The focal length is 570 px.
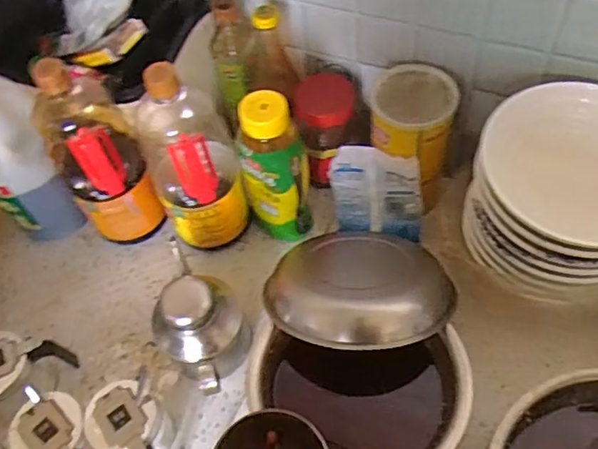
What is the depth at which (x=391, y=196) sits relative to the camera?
730mm

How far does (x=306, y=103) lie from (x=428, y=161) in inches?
6.89

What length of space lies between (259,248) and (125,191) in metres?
0.202

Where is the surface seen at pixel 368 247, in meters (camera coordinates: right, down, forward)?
(0.097, 0.032, 0.795)

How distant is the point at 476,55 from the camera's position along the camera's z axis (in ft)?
2.193

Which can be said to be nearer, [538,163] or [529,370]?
[538,163]

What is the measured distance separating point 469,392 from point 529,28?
39.2 cm

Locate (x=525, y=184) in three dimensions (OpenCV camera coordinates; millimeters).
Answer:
(243, -43, 608)

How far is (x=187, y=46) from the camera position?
0.719m

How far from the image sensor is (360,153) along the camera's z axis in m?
0.714

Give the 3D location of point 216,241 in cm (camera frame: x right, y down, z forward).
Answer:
(-11.3, 2.3, 77.0)

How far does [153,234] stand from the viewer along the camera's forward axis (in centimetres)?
83.1

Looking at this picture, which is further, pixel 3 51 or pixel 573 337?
pixel 3 51

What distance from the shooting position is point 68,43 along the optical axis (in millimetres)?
812

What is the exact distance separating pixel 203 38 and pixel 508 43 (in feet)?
1.235

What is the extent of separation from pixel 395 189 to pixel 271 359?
265mm

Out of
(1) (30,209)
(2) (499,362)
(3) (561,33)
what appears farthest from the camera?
(1) (30,209)

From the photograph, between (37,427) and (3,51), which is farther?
(3,51)

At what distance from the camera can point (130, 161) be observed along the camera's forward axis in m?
0.720

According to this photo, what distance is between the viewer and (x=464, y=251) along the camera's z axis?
0.682 m

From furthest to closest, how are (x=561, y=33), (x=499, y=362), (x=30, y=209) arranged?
(x=30, y=209), (x=499, y=362), (x=561, y=33)

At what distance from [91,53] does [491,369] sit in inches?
25.72

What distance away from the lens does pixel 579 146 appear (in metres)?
0.595
